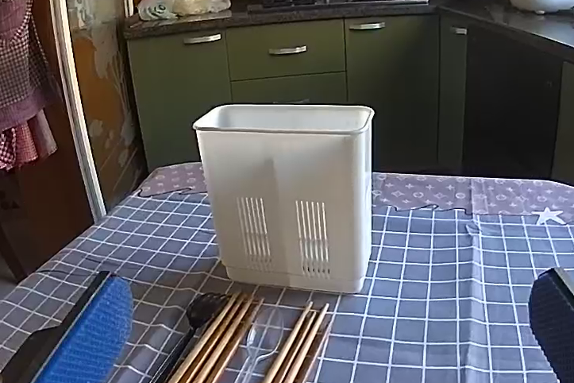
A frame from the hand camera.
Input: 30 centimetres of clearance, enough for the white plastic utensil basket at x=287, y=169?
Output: Yes
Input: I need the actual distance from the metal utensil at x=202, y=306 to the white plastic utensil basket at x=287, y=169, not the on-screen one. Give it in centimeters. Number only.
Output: 14.8
